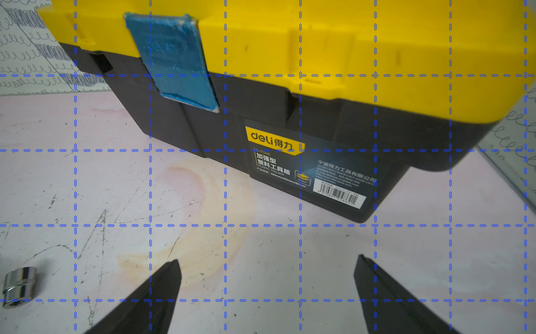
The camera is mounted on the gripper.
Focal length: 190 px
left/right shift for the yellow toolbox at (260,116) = Left 4 millimeters
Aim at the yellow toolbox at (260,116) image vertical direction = Up
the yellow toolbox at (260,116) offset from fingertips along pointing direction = 65 millimeters
